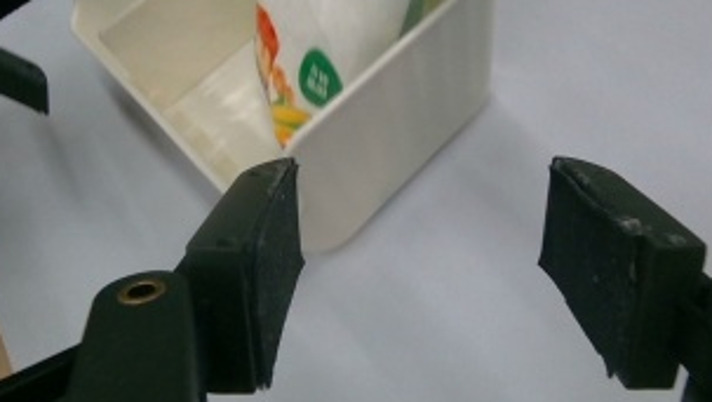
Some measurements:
Q1. Depth to the bin at [414, 111], please. (in centimeters) A rough figure will do.
A1. 20

Q2. Work out how far point [306, 358] is from point [229, 132]. (in centimeters) A rough figure will do.
A2. 14

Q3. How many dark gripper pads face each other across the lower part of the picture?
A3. Two pads

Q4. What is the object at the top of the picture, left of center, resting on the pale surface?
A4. It is a white open-topped plastic container.

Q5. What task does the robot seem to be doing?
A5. Picking or placing a packaged item

Q6. What is the direct line distance between point [339, 372] and point [449, 273]? (in centimeters) A rough figure will do.
A6. 6

Q7. Give me the direct distance from the bin at [414, 111] to point [515, 52]. (in centimeters) A rough figure will do.
A7. 10

